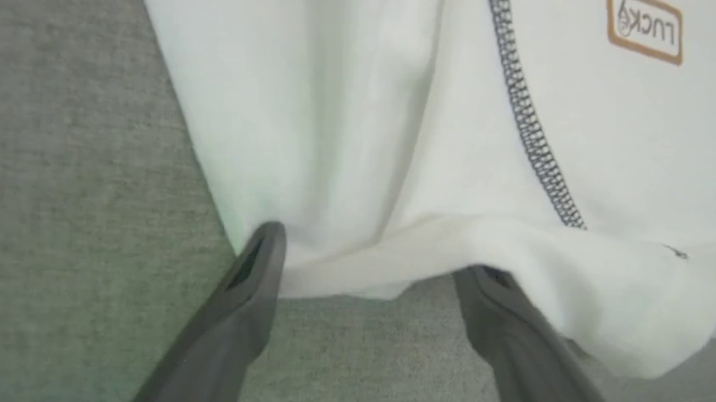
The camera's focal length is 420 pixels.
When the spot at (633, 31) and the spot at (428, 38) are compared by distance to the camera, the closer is the spot at (428, 38).
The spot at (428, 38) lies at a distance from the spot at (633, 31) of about 0.086 metres.
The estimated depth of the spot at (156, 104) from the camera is 0.099 metres.
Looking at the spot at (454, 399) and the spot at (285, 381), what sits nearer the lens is the spot at (285, 381).
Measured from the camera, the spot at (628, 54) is 0.148 metres away.
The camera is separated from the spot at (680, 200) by 0.159 metres.
